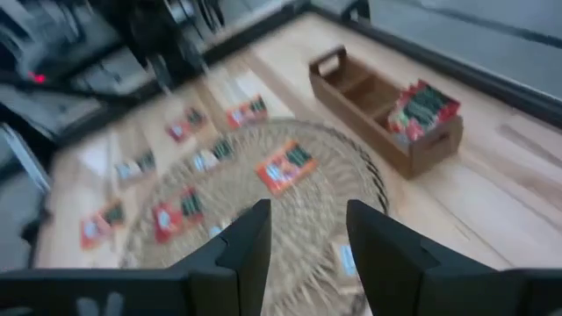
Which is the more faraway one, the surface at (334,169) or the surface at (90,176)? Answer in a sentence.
Comparing the surface at (334,169) with the surface at (90,176), the object at greater depth is the surface at (90,176).

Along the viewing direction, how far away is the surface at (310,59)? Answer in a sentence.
From the lens, the surface at (310,59) is about 0.597m away.

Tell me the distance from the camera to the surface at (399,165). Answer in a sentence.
Looking through the camera, the surface at (399,165) is about 0.350m away.

